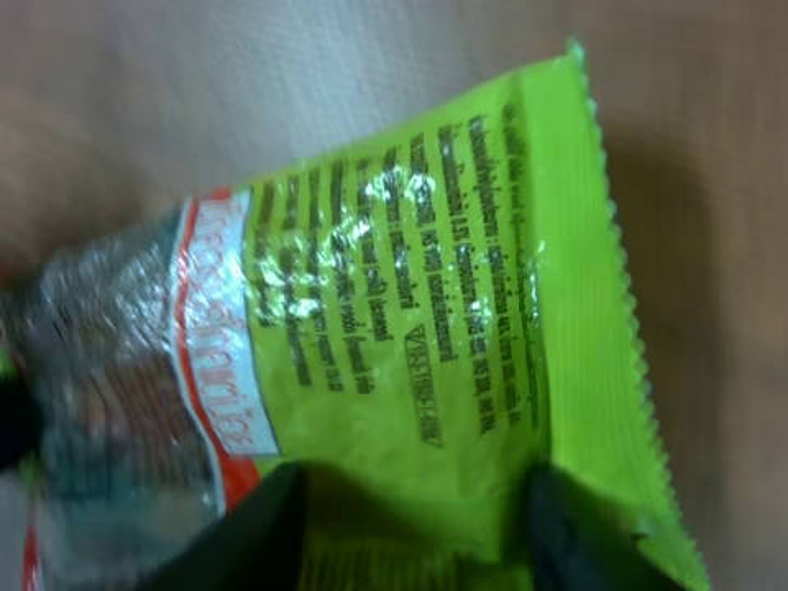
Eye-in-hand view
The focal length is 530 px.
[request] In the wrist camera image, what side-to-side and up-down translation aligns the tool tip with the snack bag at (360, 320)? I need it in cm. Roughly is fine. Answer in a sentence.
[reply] To point right at the snack bag at (360, 320), I need to shift 1 cm left and 3 cm up.
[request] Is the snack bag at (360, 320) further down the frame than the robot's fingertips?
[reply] No.
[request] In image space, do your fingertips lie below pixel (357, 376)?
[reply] Yes.
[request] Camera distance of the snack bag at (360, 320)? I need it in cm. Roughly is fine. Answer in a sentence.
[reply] The depth at the snack bag at (360, 320) is 8 cm.
